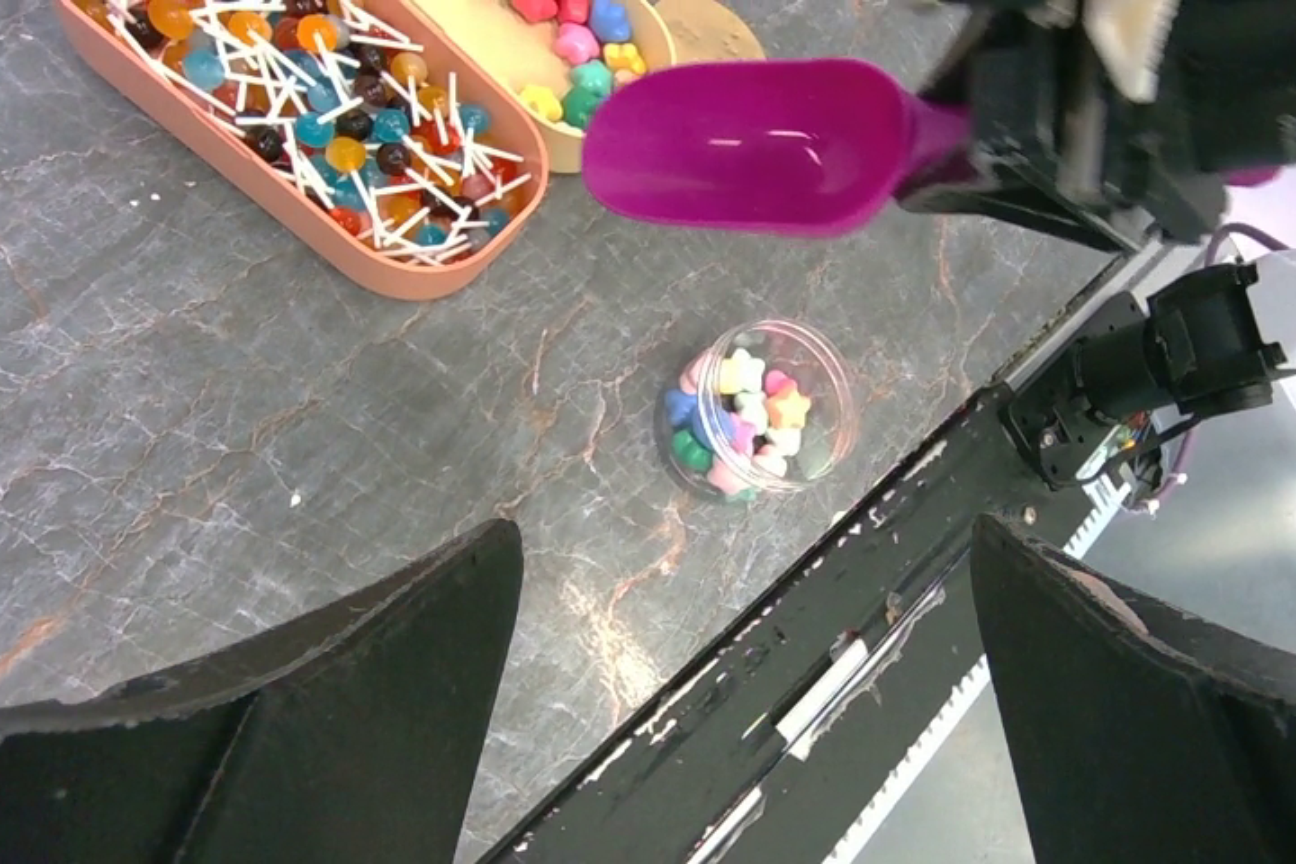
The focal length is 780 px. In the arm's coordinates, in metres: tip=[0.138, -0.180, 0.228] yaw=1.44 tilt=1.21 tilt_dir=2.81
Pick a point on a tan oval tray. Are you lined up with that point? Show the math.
Tan oval tray: at (404, 279)
Going straight down, the gripper lands at: (498, 602)
Offset right in the image ≈ -0.055 m
Offset up in the image ≈ 0.125 m
Image right, in the arm's axes = (cos(yaw), sin(yaw)) = (cos(1.44), sin(1.44)) = (0.130, 0.991)
Image up, in the arm's axes = (-sin(yaw), cos(yaw)) = (-0.991, 0.130)
Move = offset right × image right + offset up × image up = -0.055 × (0.130, 0.991) + 0.125 × (-0.991, 0.130) = (-0.131, -0.038) m
Goal = tip + move = (0.138, -0.180) + (-0.131, -0.038) = (0.007, -0.218) m
Distance to move = √((-0.131)² + (-0.038)²) = 0.136 m
Lined up (within 0.02 m)? 0.136 ≥ 0.02, so no
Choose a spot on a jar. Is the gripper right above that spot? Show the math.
Jar: at (758, 405)
Going straight down, the gripper lands at: (498, 602)
Offset right in the image ≈ 0.120 m
Offset up in the image ≈ 0.102 m
Image right, in the arm's axes = (cos(yaw), sin(yaw)) = (cos(1.44), sin(1.44)) = (0.130, 0.991)
Image up, in the arm's axes = (-sin(yaw), cos(yaw)) = (-0.991, 0.130)
Move = offset right × image right + offset up × image up = 0.120 × (0.130, 0.991) + 0.102 × (-0.991, 0.130) = (-0.085, 0.132) m
Goal = tip + move = (0.138, -0.180) + (-0.085, 0.132) = (0.053, -0.048) m
Distance to move = √((-0.085)² + 0.132²) = 0.157 m
Lined up (within 0.02 m)? 0.157 ≥ 0.02, so no
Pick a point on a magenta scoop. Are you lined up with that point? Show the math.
Magenta scoop: at (769, 144)
Going straight down, the gripper lands at: (498, 602)
Offset right in the image ≈ 0.051 m
Offset up in the image ≈ 0.152 m
Image right, in the arm's axes = (cos(yaw), sin(yaw)) = (cos(1.44), sin(1.44)) = (0.130, 0.991)
Image up, in the arm's axes = (-sin(yaw), cos(yaw)) = (-0.991, 0.130)
Move = offset right × image right + offset up × image up = 0.051 × (0.130, 0.991) + 0.152 × (-0.991, 0.130) = (-0.144, 0.070) m
Goal = tip + move = (0.138, -0.180) + (-0.144, 0.070) = (-0.006, -0.110) m
Distance to move = √((-0.144)² + 0.070²) = 0.160 m
Lined up (within 0.02 m)? 0.160 ≥ 0.02, so no
